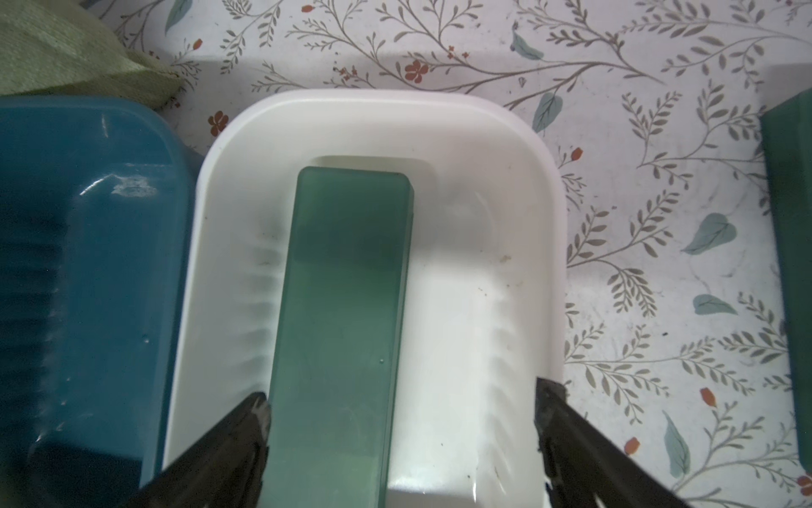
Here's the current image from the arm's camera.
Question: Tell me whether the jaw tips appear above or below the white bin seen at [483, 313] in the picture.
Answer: below

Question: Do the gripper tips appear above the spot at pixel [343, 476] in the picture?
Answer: yes

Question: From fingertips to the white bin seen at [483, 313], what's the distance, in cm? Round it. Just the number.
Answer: 10

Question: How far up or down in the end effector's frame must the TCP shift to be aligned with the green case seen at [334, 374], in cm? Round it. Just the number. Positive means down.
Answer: 4

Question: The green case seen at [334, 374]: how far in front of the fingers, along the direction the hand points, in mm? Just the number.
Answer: 49

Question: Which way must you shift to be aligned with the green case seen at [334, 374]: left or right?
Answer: left

